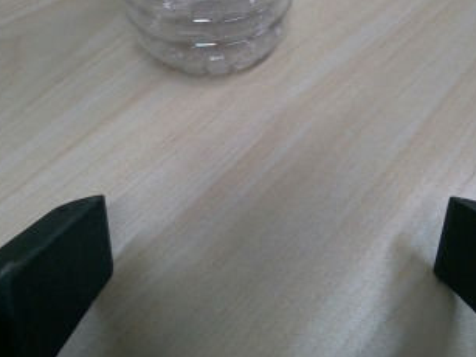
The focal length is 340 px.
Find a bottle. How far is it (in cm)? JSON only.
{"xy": [210, 34], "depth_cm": 12.0}
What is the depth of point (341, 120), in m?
0.122
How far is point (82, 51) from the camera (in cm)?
13.8
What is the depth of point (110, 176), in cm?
11.2
